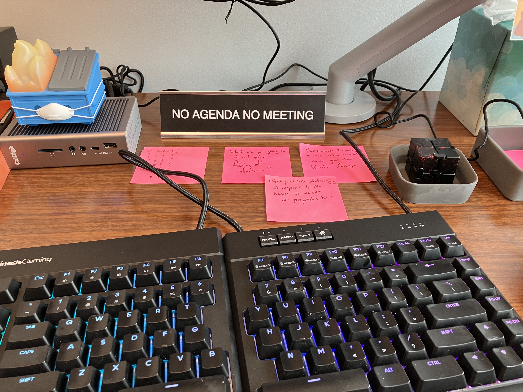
**I'd like to know the width of the arrow key near (477,368). Give it in m. Format: JSON**
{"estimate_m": 0.017}

**bigger one? the keyboard keycap near (454,314) vs the pink sticky note near (304,199)
Format: JSON**
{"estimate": "pink sticky note"}

**Please tell me the depth of the arrow key near (477,368) as seen from the camera. Give it in m. Format: JSON**
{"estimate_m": 0.295}

**Say the depth of the keyboard keycap near (454,314). Give it in m. Format: JSON**
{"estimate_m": 0.319}

